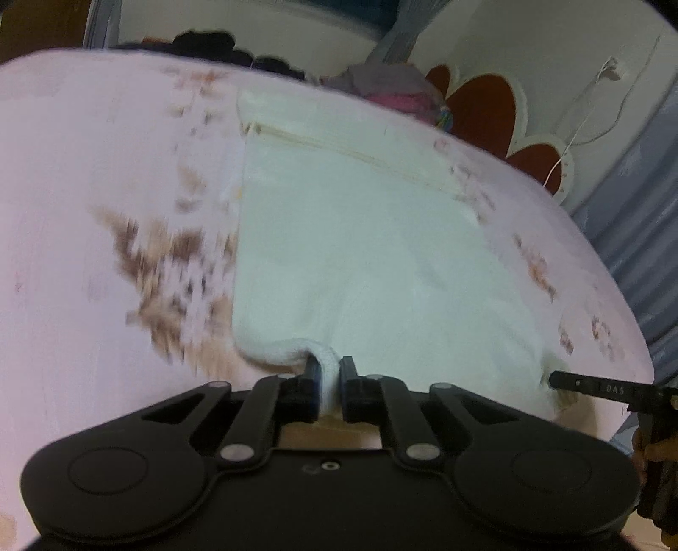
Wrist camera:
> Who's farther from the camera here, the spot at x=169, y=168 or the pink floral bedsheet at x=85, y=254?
the spot at x=169, y=168
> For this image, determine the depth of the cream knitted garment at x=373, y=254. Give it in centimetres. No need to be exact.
29 centimetres
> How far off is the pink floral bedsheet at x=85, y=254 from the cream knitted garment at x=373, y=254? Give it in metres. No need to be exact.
0.24 metres
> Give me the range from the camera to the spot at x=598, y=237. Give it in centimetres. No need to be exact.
85 centimetres
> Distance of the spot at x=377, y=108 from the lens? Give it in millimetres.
645 millimetres
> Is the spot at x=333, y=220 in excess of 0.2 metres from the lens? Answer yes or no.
yes
